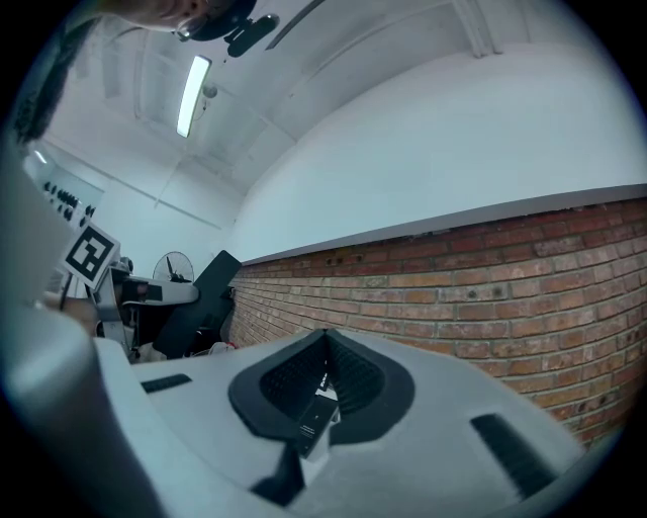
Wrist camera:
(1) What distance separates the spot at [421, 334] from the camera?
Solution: 43.6cm
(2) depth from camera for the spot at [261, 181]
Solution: 230.7cm
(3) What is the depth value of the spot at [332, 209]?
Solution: 75.9cm
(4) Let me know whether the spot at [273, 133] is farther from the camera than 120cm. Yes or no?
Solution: Yes
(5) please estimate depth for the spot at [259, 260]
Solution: 132.6cm
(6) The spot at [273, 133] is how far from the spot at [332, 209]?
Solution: 186.4cm
